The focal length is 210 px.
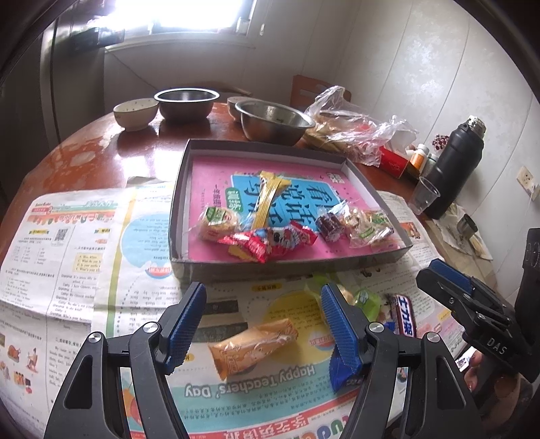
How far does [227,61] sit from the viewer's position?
0.927 metres

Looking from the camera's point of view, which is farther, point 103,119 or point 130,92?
point 130,92

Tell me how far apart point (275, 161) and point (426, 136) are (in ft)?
2.882

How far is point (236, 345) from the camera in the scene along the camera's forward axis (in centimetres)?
13.1

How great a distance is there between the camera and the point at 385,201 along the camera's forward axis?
38.6 centimetres

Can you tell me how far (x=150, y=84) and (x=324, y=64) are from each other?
1153mm

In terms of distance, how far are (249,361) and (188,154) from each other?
0.286 meters

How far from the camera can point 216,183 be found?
0.275 m

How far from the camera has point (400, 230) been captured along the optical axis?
0.883 feet

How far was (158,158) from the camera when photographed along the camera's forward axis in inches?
12.13

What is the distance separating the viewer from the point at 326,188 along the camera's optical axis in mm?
337

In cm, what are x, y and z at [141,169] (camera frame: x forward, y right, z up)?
(27.9, -19.8, 9.8)

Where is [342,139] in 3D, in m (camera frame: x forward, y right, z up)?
(0.394, 0.162, 0.197)

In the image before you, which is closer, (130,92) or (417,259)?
(417,259)

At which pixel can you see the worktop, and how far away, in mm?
(101, 145), 310 mm

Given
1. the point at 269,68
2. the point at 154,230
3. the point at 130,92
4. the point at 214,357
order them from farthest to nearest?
the point at 269,68 → the point at 130,92 → the point at 154,230 → the point at 214,357

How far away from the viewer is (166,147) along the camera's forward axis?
1.108 ft

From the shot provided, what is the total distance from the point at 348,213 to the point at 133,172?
1.053 ft
